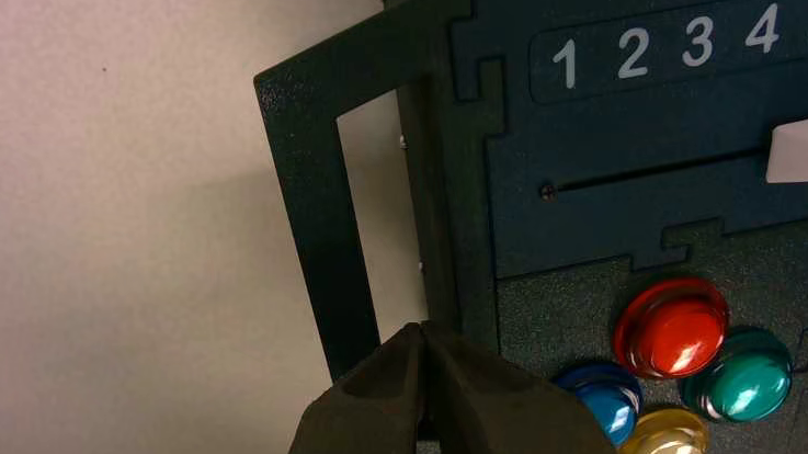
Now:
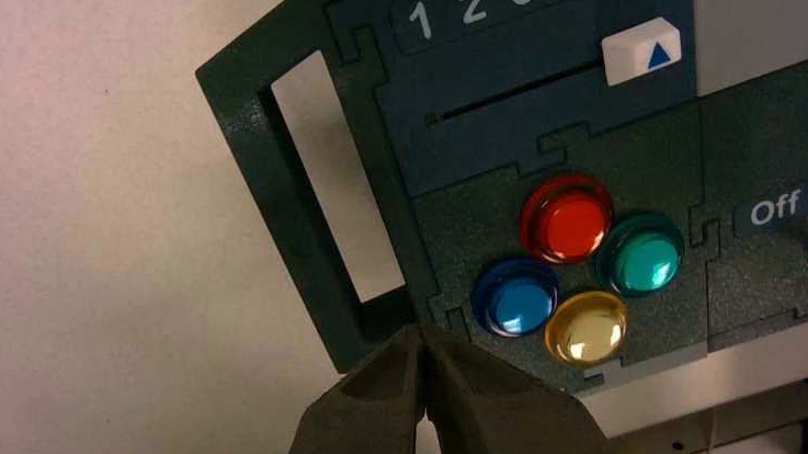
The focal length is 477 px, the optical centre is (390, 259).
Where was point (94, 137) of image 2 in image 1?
[79, 121]
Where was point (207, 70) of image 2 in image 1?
[273, 76]
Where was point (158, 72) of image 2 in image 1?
[174, 57]
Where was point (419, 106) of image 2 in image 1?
[536, 170]
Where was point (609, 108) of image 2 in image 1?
[753, 206]
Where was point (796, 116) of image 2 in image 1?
out of view
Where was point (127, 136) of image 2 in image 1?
[122, 127]
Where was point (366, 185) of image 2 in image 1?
[398, 227]
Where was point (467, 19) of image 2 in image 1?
[623, 72]
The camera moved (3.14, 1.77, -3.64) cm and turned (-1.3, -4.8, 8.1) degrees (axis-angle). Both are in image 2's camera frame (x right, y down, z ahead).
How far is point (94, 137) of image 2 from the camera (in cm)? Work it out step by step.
Match in image 1: (79, 121)
Lens distortion: small
Corrected for the turn = (79, 121) rotated by (1.3, 4.8, -8.1) degrees = (116, 157)
Shift in x = 116 − 94 = 22 px
Pixels from centre = 116 − 390 = -274 px
Depth = (focal length × move right − pixels from centre × move ahead) ÷ shift = (477 × 3.14 − (-274) × (-3.64)) ÷ 22 = (1497.78 − 997.36) ÷ 22 = 500.42 ÷ 22 = 22.7 cm
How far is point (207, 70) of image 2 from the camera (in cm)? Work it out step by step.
Match in image 1: (273, 76)
Lens distortion: small
Corrected for the turn = (273, 76) rotated by (1.3, 4.8, -8.1) degrees = (289, 83)
Shift in x = 289 − 207 = 82 px
Pixels from centre = 289 − 390 = -101 px
Depth = (focal length × move right − pixels from centre × move ahead) ÷ shift = (477 × 3.14 − (-101) × (-3.64)) ÷ 82 = (1497.78 − 367.64) ÷ 82 = 1130.14 ÷ 82 = 13.8 cm
